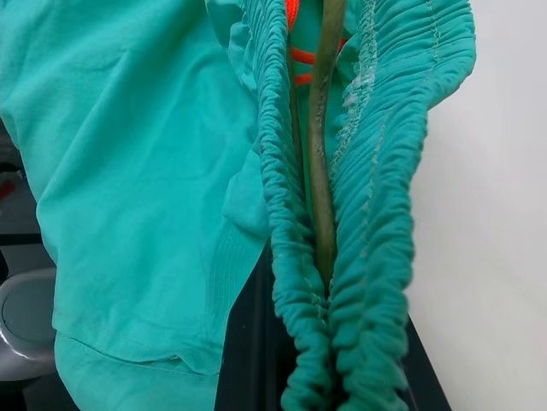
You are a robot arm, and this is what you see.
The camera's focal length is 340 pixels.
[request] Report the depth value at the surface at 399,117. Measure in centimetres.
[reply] 6.9 cm.
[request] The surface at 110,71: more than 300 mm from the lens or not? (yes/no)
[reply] No.
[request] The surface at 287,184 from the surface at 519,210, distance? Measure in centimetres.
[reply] 20.1 cm.
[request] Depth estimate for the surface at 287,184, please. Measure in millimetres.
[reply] 68 mm.
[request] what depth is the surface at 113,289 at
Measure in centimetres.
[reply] 13.1 cm.
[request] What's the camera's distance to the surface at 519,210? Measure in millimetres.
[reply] 203 mm.
